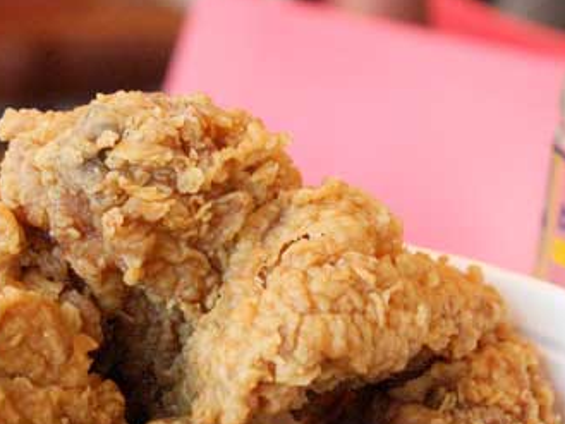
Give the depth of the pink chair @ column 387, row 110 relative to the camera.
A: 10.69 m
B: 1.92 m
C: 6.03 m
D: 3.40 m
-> B
